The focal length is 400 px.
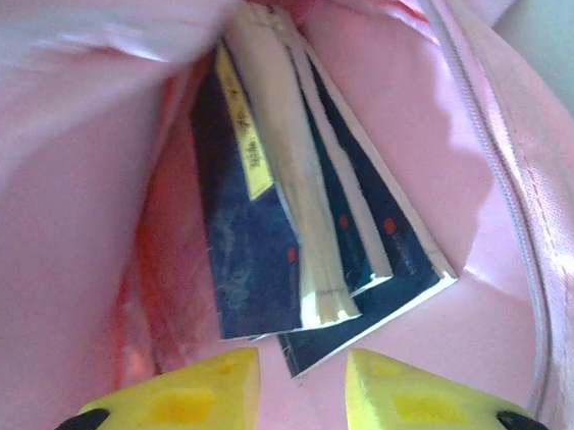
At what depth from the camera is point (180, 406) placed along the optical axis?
73mm

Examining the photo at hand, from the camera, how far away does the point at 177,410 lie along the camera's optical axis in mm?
73

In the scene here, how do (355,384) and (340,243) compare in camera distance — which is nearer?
(355,384)

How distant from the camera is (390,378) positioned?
7.4cm

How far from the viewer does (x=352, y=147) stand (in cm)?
21.2

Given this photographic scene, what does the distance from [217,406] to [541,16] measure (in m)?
0.205

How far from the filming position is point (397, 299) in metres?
0.194

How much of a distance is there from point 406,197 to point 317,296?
68 mm

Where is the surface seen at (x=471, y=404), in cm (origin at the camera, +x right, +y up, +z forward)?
(3.1, -3.2, 6.5)

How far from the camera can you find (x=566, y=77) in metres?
0.169

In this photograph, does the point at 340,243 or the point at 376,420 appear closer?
the point at 376,420

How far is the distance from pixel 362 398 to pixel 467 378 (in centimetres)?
15.2

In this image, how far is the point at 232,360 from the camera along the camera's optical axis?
0.083 m

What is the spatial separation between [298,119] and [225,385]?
166 millimetres

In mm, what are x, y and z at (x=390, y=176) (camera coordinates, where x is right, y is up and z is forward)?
(54, 20, 205)

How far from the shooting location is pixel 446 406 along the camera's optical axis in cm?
6.9
